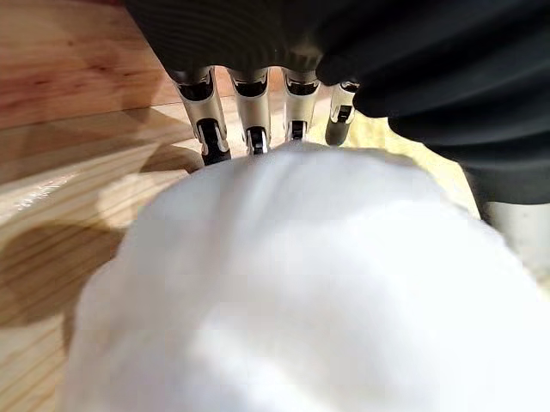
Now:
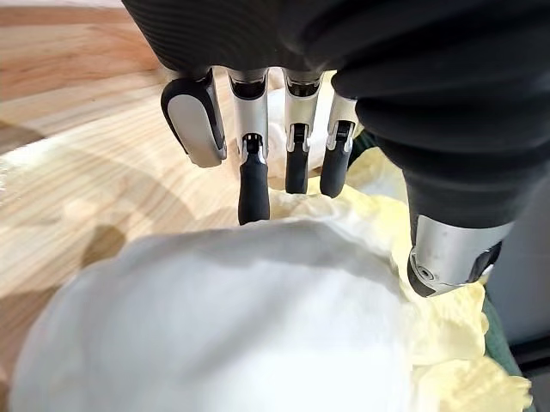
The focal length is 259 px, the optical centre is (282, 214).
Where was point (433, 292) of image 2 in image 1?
moved
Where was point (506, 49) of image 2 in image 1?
on the gripper
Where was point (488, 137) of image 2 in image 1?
on the gripper
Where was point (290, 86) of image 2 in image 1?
on the gripper
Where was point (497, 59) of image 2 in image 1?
on the gripper
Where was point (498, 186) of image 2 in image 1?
on the gripper
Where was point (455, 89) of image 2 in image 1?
on the gripper
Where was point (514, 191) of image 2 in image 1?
on the gripper
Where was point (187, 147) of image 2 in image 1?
moved
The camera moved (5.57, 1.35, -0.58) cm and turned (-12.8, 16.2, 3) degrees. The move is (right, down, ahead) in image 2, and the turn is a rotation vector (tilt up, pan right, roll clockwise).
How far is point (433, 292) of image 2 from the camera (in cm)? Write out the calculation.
Same point in image 1: it moved, so can't triangulate
Depth ≈ 9.0 cm
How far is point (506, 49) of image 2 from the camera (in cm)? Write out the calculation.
Same point in image 1: it moves with the camera, so can't triangulate
Depth ≈ 3.8 cm
